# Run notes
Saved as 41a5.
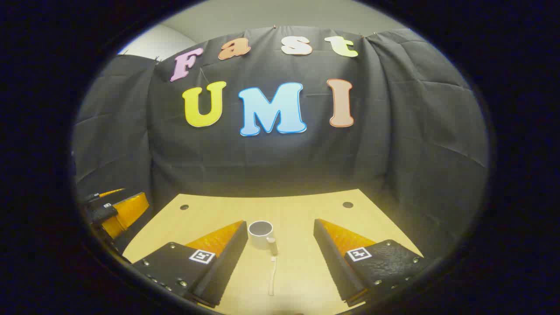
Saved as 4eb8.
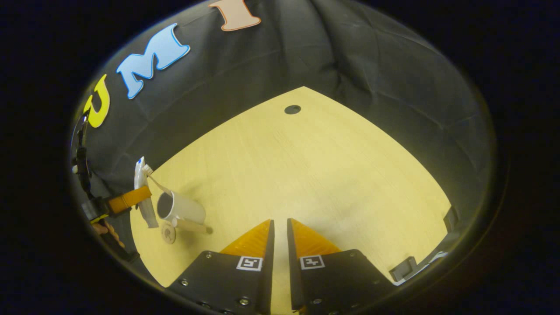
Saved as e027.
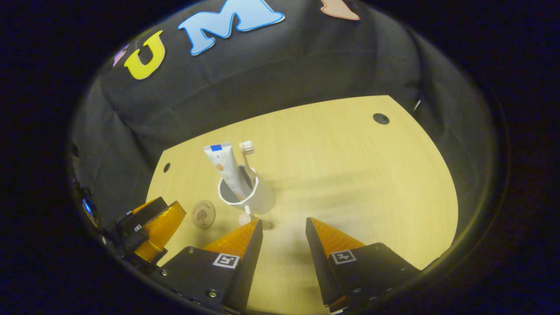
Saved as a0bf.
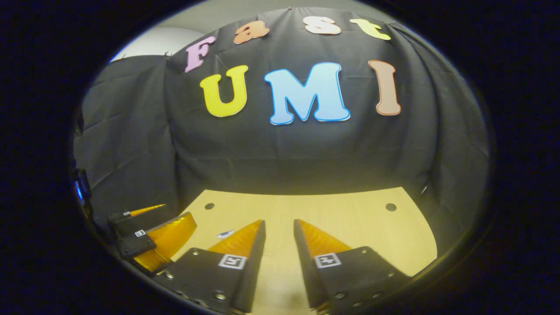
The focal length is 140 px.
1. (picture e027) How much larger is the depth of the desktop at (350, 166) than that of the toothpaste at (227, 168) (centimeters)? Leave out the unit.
8.1
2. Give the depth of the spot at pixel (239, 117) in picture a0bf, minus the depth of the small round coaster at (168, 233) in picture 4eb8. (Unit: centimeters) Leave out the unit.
29.0
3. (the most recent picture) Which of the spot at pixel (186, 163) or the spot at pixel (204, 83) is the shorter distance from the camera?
spot at pixel (204, 83)
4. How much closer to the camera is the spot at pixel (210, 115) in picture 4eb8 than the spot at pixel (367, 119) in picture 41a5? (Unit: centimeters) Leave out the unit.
15.1
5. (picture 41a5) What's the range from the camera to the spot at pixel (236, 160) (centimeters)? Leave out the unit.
74.7
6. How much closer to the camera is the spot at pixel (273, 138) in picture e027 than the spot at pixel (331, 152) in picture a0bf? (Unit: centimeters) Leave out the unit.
10.8
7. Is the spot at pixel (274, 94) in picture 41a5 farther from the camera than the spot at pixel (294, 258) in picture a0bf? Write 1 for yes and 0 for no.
1
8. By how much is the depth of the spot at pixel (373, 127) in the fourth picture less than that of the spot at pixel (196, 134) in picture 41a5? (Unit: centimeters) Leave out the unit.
30.4
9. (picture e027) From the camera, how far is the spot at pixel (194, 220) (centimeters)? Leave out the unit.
31.3
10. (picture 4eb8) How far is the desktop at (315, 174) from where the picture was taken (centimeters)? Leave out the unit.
26.8
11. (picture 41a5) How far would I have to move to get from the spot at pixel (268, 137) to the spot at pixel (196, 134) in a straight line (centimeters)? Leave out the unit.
44.5
